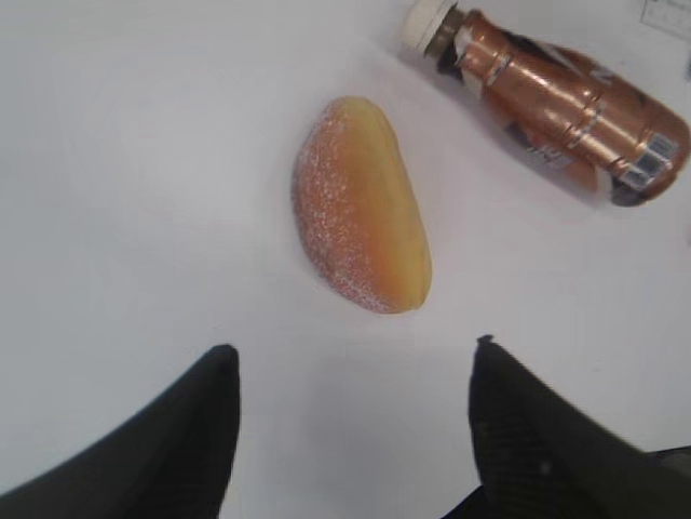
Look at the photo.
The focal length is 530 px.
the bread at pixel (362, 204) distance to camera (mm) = 250
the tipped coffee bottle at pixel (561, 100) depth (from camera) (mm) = 273
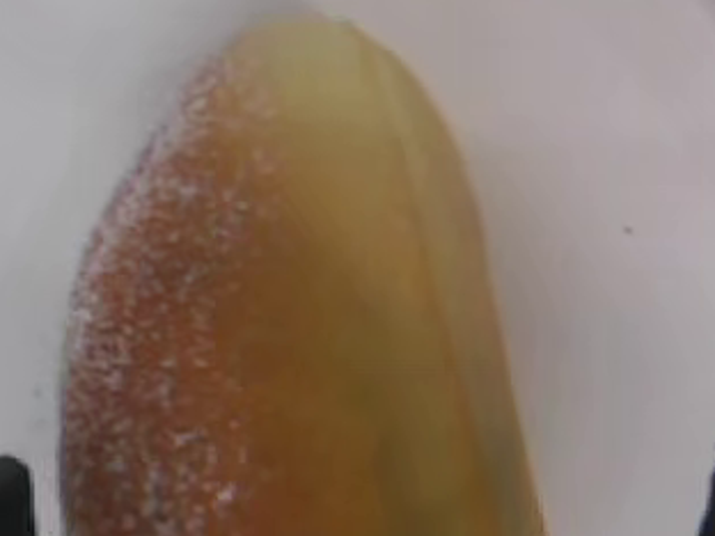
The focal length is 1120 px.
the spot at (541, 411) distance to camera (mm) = 193
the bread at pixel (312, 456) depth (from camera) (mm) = 128
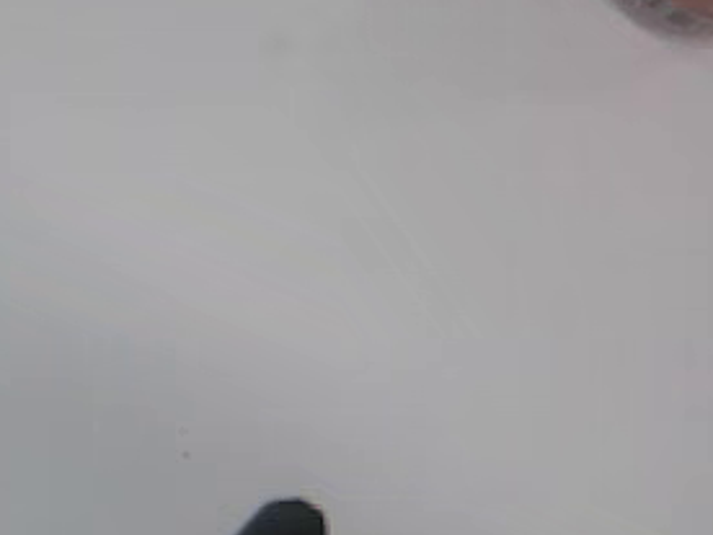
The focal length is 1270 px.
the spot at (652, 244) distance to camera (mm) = 324
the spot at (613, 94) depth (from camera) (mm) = 325
